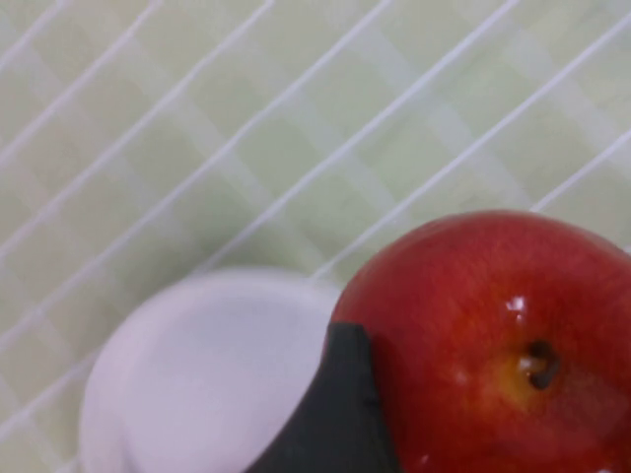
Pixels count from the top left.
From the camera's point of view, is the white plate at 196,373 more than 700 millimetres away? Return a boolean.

False

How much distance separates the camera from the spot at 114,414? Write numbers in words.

Three hundred thirteen millimetres.

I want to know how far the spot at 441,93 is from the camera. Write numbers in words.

Two hundred seventy-nine millimetres.

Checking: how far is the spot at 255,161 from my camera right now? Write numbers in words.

Three hundred one millimetres.

